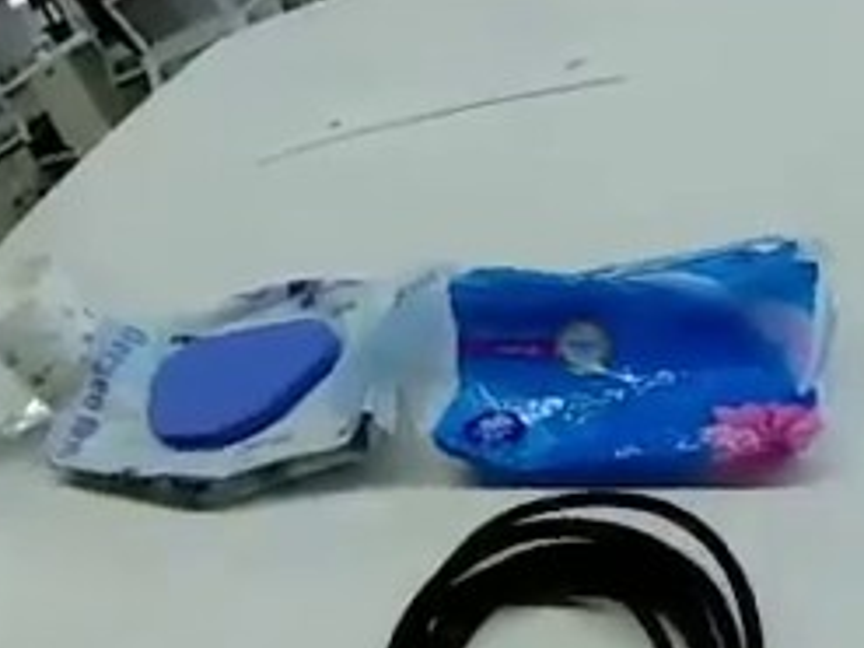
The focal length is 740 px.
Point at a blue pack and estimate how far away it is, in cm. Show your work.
Location: (669, 369)
Edges: (460, 370), (828, 357)
Span in the image = √((828 − 460)² + (370 − 357)²) = 368 px
True span ≈ 12.9 cm
Depth = focal length × true span ÷ span in the image = 740 × 12.9 ÷ 368 = 25.9 cm
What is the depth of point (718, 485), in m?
0.221
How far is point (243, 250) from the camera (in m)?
0.454
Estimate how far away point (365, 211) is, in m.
0.432
